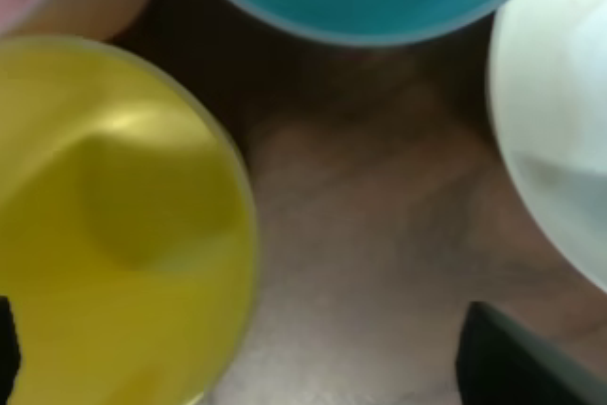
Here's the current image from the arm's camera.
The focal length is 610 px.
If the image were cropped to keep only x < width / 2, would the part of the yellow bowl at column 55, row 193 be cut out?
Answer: no
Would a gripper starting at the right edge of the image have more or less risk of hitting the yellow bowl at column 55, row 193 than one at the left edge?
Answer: less
